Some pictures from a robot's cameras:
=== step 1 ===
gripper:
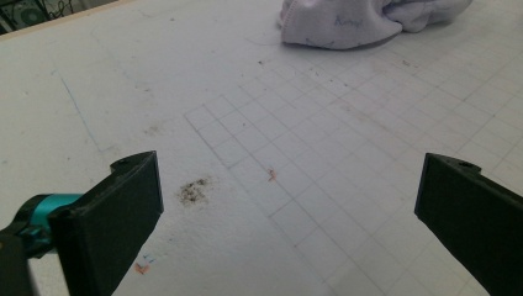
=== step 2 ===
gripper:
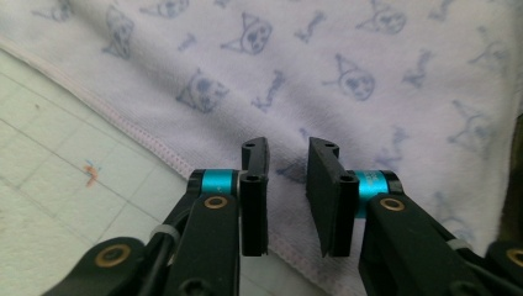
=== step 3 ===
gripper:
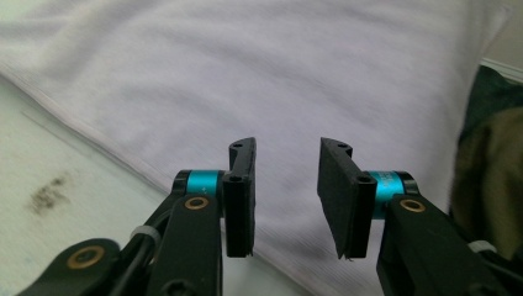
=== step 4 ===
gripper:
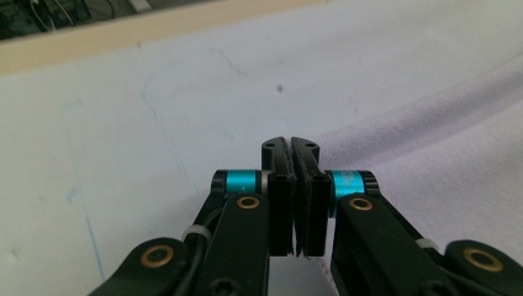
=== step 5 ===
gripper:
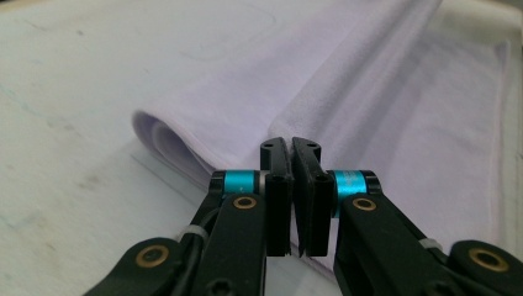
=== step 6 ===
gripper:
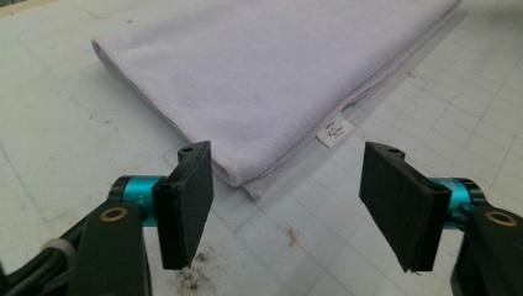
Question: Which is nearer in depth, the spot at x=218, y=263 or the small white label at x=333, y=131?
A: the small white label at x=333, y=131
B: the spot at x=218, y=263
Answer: B

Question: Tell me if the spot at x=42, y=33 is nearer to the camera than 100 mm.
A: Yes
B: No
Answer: B

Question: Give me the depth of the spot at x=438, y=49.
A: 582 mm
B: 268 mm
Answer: B

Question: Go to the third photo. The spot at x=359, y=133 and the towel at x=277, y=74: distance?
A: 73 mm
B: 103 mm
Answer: A

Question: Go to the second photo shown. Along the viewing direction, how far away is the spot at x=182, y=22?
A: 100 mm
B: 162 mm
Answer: B

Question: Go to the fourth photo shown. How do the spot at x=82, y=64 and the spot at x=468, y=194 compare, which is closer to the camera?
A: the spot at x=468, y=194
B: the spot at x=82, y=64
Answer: A

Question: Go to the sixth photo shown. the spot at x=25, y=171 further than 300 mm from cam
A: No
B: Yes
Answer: A

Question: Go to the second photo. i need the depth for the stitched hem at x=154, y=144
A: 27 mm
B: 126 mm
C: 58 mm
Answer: B

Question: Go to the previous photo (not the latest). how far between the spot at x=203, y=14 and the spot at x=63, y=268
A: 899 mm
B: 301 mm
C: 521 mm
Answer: B

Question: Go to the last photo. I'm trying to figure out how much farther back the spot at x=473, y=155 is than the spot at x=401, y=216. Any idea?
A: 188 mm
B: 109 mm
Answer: B

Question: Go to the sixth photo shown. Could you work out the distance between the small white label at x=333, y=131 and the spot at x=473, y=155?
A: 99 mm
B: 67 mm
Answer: A

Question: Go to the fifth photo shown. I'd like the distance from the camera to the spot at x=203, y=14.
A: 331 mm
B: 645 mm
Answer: A

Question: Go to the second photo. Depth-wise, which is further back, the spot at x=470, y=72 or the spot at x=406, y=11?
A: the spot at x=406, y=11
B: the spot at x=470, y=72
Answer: A

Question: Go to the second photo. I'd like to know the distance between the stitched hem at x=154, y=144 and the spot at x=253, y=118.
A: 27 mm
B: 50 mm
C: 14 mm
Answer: B

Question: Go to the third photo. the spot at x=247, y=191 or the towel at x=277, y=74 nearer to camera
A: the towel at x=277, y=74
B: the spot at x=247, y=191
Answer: B

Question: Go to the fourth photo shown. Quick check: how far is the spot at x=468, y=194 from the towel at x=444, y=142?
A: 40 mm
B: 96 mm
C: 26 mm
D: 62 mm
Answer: A

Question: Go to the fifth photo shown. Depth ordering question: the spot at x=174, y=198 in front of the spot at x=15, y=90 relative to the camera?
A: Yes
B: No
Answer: A

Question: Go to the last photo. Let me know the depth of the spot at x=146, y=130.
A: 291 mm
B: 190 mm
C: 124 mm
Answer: B

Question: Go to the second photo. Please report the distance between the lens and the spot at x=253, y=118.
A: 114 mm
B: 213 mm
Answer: A

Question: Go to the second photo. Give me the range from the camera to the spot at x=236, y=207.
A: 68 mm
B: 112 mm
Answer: A

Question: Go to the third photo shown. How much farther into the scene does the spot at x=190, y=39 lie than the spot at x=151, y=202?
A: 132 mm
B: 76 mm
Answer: B

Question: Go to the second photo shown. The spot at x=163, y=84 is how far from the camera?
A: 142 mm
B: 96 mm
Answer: A

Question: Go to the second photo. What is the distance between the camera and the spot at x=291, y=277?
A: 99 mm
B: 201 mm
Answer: A

